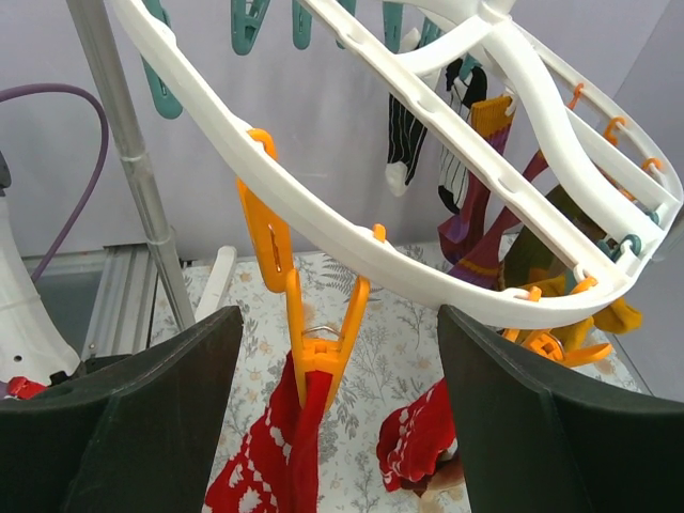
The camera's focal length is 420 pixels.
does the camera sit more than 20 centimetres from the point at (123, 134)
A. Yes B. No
A. Yes
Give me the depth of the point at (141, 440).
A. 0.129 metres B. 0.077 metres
B. 0.077 metres
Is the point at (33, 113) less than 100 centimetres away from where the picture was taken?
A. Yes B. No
A. Yes
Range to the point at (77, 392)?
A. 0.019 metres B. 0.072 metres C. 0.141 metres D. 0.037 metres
B. 0.072 metres
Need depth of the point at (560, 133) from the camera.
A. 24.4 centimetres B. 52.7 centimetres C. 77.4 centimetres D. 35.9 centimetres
A. 24.4 centimetres
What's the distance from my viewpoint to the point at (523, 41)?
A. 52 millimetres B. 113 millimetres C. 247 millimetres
C. 247 millimetres
